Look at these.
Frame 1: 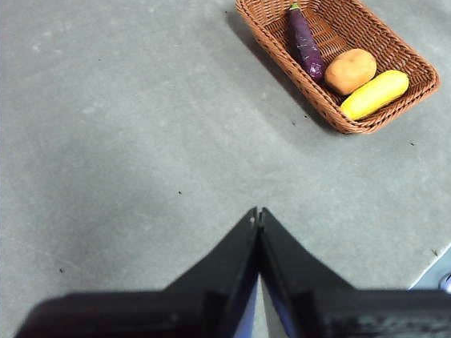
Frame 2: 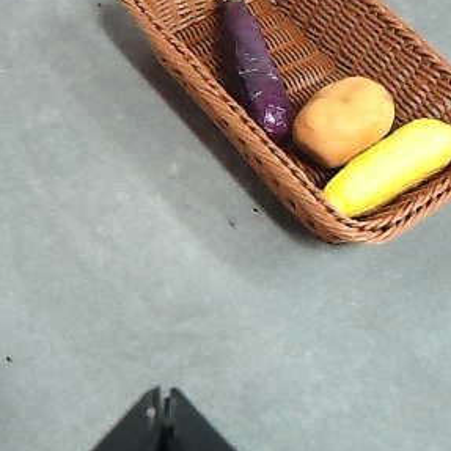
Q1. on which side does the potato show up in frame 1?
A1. right

